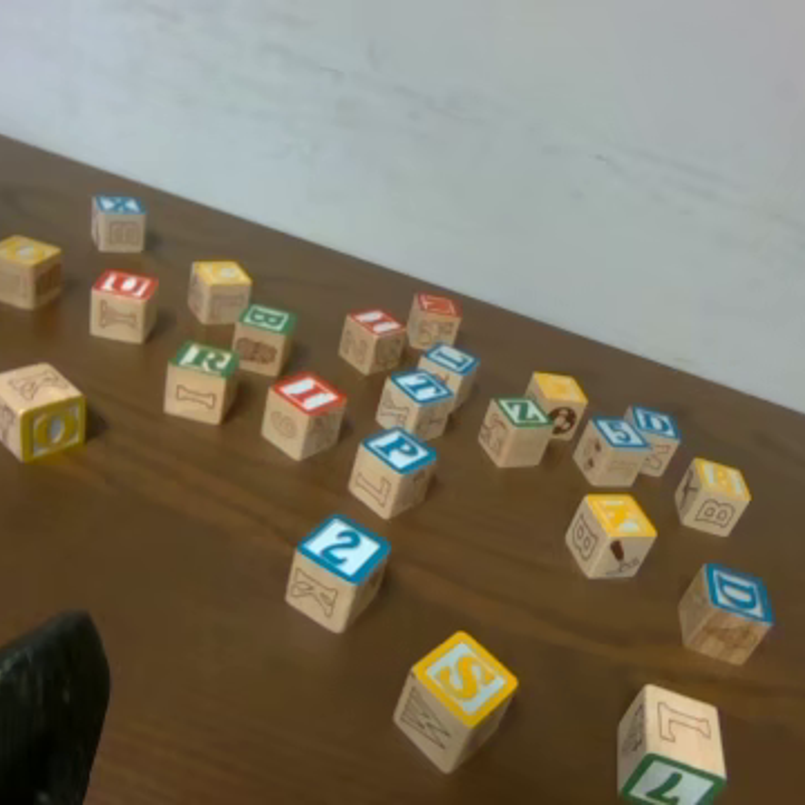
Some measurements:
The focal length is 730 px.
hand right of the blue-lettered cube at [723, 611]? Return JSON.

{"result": false}

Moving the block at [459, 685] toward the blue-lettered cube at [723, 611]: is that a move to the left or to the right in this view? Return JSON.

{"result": "right"}

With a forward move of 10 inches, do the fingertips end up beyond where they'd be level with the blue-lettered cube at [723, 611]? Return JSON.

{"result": true}

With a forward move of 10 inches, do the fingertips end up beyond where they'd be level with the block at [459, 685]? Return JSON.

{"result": true}

